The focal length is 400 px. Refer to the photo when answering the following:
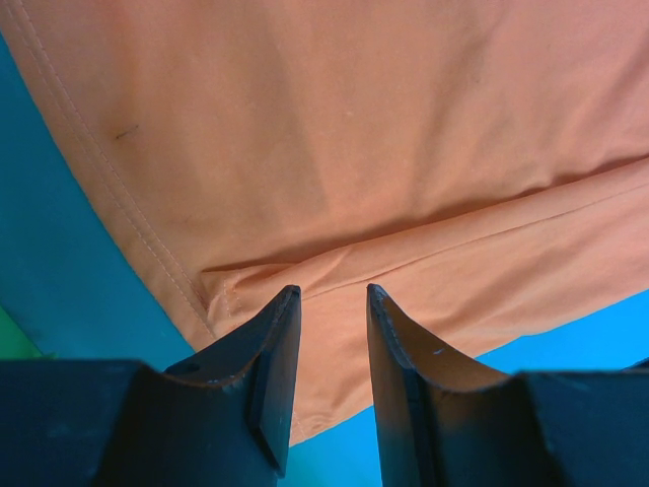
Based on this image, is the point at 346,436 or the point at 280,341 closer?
the point at 280,341

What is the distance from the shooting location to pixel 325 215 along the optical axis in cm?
18.5

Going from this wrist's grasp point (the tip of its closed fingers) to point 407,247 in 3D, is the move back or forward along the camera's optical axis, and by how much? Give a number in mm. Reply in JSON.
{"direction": "forward", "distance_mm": 55}

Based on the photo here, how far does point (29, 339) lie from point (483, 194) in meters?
0.22

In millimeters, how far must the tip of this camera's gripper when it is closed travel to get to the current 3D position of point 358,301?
70

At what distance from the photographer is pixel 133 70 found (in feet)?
0.44

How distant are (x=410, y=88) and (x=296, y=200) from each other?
6.8 centimetres

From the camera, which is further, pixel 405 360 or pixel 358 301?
pixel 358 301

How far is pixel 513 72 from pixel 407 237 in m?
0.09

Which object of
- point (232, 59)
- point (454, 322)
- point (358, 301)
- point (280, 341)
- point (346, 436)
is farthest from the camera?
point (346, 436)

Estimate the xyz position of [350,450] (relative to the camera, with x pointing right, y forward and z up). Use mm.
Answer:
(15, 286, -150)

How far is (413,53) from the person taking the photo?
0.523ft

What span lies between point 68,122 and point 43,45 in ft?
0.08

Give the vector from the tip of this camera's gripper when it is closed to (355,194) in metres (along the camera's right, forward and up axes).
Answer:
(0.011, 0.034, 0.042)

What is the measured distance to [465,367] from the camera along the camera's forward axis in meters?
0.08

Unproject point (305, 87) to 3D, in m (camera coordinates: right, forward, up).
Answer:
(-0.009, 0.154, 0.061)

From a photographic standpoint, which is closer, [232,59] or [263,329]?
[263,329]

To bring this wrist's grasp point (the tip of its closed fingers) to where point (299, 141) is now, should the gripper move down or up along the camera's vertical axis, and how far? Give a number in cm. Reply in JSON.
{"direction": "up", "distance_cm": 6.2}

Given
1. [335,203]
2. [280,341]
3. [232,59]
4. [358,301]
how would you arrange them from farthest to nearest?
[358,301] > [335,203] > [232,59] > [280,341]

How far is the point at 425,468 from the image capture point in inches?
2.38

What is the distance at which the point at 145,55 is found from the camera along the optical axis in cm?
13.3

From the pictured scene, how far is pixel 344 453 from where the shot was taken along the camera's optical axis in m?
0.28

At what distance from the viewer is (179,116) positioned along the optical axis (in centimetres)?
14.6

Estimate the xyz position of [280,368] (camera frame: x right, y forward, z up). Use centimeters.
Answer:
(-1.1, 9.2, -2.9)

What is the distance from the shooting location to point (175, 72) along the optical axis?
0.455ft

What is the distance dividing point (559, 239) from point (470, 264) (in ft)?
0.19

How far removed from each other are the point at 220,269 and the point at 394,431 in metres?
0.13
